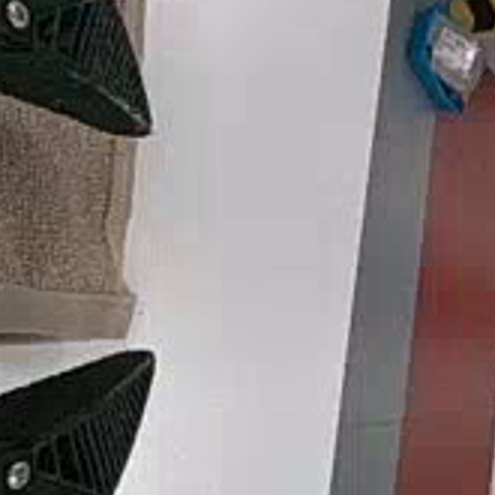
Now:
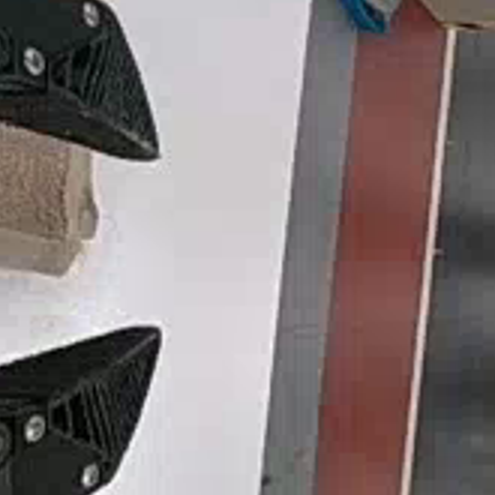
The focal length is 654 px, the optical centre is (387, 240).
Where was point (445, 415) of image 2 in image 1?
out of view
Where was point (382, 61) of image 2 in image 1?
[460, 139]
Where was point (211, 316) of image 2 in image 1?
[249, 475]
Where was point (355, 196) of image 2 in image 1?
[432, 276]
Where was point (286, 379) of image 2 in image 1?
[358, 468]
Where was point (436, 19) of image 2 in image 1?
out of view
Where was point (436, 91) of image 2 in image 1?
out of view
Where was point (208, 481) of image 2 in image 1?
out of view
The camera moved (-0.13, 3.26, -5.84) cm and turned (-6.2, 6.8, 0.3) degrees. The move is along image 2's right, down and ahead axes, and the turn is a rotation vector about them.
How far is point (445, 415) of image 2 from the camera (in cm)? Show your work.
Match in image 1: out of view, so can't triangulate
Depth by eye ≈ 344.6 cm
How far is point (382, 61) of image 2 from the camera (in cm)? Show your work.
Match in image 1: (460, 139)
Lens distortion: small
Without the rotation = (460, 139) rotated by (6.2, -6.8, -0.3) degrees = (382, 66)
Disparity in y = 66 - 61 = 5 px, too small to triangulate
Depth by eye ≈ 240.1 cm
